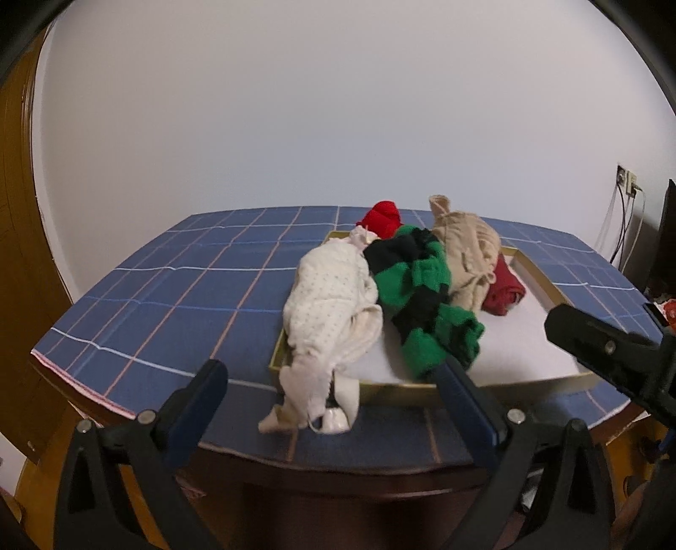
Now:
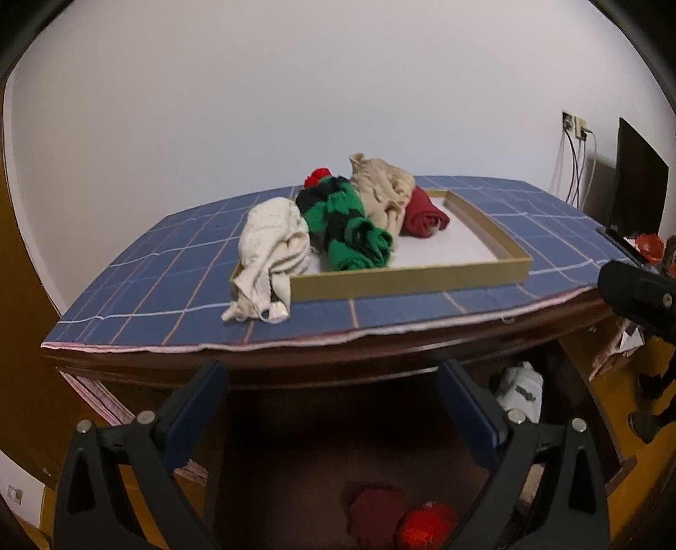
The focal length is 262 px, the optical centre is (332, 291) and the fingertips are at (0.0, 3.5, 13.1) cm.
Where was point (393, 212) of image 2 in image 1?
[480, 287]
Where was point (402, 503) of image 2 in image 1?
out of view
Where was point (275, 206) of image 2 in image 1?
[341, 261]
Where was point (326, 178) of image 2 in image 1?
[406, 226]
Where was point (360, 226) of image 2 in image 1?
[462, 324]
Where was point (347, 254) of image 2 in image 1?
[437, 357]
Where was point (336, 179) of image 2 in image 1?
[421, 232]
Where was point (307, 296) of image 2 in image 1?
[374, 402]
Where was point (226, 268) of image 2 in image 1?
[256, 319]
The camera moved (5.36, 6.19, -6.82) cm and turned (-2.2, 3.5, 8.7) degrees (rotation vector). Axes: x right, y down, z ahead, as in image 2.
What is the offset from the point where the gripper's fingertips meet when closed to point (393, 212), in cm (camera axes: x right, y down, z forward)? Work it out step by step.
Same point in image 1: (480, 287)
Lens distortion: too large to triangulate
Depth: about 30.3 cm
Right of the camera: about 7.5 cm
Down from the camera: about -9.6 cm
From the fingertips = (right, down, depth) - fingertips = (7.5, -9.6, 30.3) - (0.0, 3.5, 13.1) = (7.5, -13.1, 17.2) cm
Between the fingers? no
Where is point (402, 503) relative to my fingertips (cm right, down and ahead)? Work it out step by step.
Same point in image 1: out of view, so can't triangulate
Depth: about 18.7 cm
Right of the camera: about 6.8 cm
Down from the camera: about 20.7 cm
From the fingertips = (right, down, depth) - fingertips = (6.8, 20.7, 18.7) - (0.0, 3.5, 13.1) = (6.8, 17.2, 5.6) cm
Between the fingers? no
